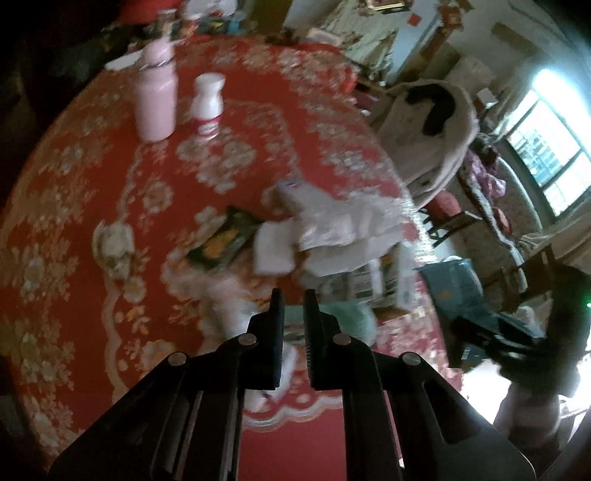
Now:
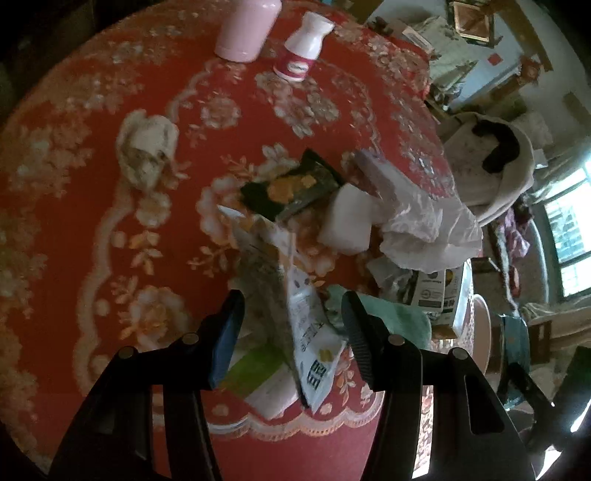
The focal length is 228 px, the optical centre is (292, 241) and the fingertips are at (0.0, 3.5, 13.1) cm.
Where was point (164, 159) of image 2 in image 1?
[128, 254]
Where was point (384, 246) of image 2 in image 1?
[309, 260]
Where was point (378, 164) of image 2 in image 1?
[292, 190]
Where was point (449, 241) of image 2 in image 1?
[370, 235]
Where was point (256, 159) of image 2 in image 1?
[194, 227]
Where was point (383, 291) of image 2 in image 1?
[320, 296]
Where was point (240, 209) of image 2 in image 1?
[191, 270]
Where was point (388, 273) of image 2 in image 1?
[317, 282]
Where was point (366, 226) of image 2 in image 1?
[287, 252]
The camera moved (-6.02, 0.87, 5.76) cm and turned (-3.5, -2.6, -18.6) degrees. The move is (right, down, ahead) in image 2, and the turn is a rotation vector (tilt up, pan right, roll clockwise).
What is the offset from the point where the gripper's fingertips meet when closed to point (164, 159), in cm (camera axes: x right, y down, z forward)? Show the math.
Same point in image 1: (128, 254)
Lens distortion: too large to triangulate
Estimated depth ≈ 14.3 cm
Right of the camera ≈ -9.6 cm
Down from the camera ≈ -6.1 cm
Offset = (right, down, depth) - fingertips = (-9.6, -6.1, 14.3) - (0.0, 3.5, 13.1) = (-9.6, -9.6, 1.2) cm
Between the fingers? no
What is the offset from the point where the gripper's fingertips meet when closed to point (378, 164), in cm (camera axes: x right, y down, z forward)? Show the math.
Same point in image 1: (292, 190)
Lens distortion: too large to triangulate
Estimated depth ≈ 23.6 cm
Right of the camera ≈ 9.8 cm
Down from the camera ≈ -8.9 cm
Offset = (right, down, depth) - fingertips = (9.8, -8.9, 23.6) - (0.0, 3.5, 13.1) = (9.8, -12.4, 10.5) cm
Between the fingers? no
